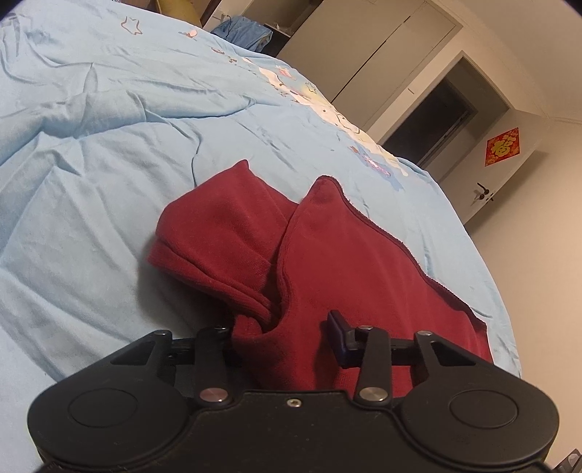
- Camera distance of the bed at (109, 109)?
- 15.7 centimeters.
- So how far away from us is the point at (355, 454) in this picture?
- It's roughly 4.3 centimeters from the lens.
- Out of the sleeve at (215, 233) and the point at (192, 61), which is closer in?
- Going with the sleeve at (215, 233).
- At what distance from the camera does the point at (305, 211) appear?
- About 24.1 centimeters.
- farther from camera: the point at (128, 156) than the point at (216, 126)?
- no
- What's the camera-distance offset of the point at (302, 168) beyond the point at (117, 418)?
- by 34.2 centimeters
- Can you estimate how far the point at (128, 156) is from the point at (216, 126)?
- About 15.4 centimeters apart.
